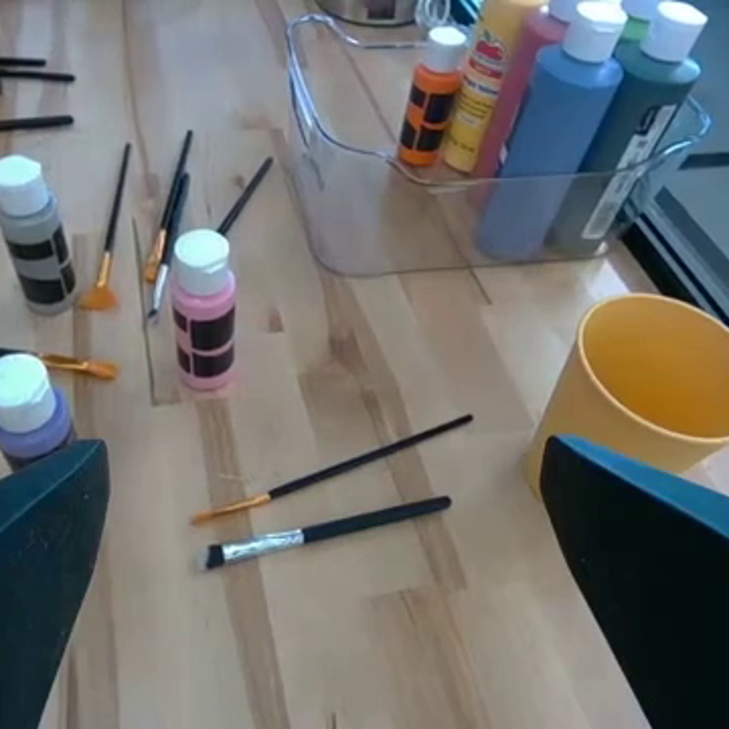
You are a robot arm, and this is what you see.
Q: In a horizontally flipped copy of this photo, is the grey-labelled bottle at pixel (29, 219) to the left or right of the pink bottle at pixel (205, 276)?
(A) left (B) right
A: (B)
Q: Does nudging the pink bottle at pixel (205, 276) on its left side, as the camera sees it, move it closer or farther, relative to the grey-labelled bottle at pixel (29, 219)?
(A) closer (B) farther
A: (B)
Q: On which side should I place a label so it sits over the purple bottle at pixel (29, 422), right or left?
(A) right (B) left
A: (B)
